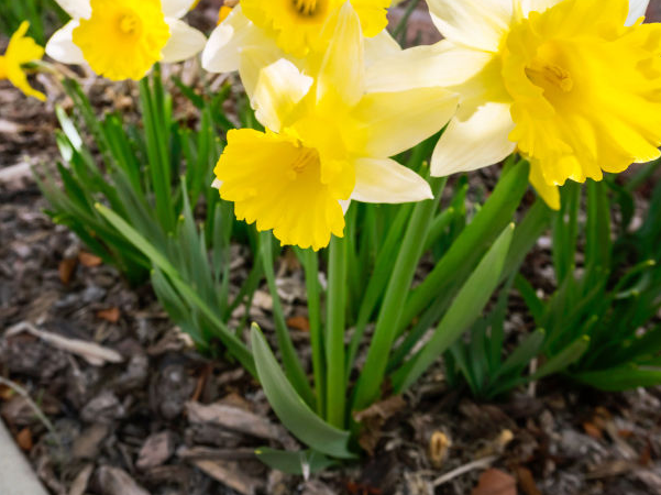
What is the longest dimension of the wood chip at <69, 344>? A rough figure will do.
7 cm.
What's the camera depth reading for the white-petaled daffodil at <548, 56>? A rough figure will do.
25 cm.
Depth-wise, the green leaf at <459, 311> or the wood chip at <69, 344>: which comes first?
The green leaf.
